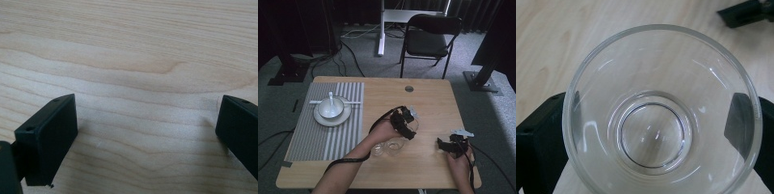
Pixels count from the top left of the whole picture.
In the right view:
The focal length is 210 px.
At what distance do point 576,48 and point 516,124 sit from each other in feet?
0.331

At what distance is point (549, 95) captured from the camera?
21.6cm

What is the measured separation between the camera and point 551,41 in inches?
9.22

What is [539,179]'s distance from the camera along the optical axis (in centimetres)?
7.0

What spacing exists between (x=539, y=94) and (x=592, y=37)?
85 millimetres

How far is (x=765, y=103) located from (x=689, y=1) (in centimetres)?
19.1

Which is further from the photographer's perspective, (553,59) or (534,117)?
(553,59)

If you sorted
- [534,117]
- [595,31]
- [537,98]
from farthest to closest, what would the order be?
[595,31]
[537,98]
[534,117]

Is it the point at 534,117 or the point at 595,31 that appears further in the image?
the point at 595,31

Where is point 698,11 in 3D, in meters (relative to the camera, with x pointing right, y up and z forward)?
(0.060, 0.095, 0.237)

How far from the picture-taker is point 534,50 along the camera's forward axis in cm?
23.2

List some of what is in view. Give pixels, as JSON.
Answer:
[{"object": "clear drinking glass", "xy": [662, 127]}]

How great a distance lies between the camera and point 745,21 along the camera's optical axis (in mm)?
209

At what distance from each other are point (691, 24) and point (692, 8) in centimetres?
2.2

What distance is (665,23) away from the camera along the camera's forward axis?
0.234 m

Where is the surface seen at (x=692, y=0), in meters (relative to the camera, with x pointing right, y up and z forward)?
(0.054, 0.110, 0.242)

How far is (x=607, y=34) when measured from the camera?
0.766 feet

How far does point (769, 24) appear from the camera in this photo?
228 mm
